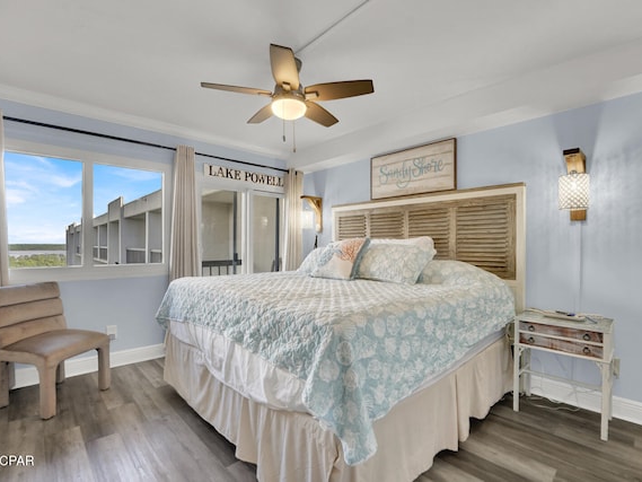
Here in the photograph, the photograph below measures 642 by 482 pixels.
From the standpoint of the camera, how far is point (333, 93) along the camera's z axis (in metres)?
2.25

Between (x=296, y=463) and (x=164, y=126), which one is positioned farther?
(x=164, y=126)

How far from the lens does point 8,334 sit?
2475mm

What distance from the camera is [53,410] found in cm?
233

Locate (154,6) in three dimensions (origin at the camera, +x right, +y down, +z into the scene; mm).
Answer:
(-948, -1329, 1858)

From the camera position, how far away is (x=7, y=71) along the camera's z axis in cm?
252

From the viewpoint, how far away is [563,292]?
269 centimetres

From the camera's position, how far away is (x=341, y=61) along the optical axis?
2427 mm

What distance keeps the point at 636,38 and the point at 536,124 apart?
2.50 feet

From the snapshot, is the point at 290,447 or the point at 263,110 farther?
the point at 263,110

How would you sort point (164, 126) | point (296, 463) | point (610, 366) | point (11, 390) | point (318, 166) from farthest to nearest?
point (318, 166) > point (164, 126) > point (11, 390) > point (610, 366) > point (296, 463)

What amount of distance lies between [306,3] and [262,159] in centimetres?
291

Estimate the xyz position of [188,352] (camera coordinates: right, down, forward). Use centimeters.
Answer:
(-101, 85, 250)

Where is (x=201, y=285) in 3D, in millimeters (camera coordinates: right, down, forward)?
(-907, 333, 2488)

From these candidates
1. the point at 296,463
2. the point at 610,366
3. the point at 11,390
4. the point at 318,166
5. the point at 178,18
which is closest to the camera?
the point at 296,463

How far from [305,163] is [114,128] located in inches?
89.7

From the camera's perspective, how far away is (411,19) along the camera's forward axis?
199 cm

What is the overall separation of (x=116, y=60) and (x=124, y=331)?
8.37ft

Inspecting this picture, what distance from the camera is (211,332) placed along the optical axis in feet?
7.06

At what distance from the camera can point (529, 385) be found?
2.84 m

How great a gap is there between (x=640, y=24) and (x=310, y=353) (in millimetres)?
2770

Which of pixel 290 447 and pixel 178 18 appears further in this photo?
pixel 178 18

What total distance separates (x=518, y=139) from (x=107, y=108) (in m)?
3.85
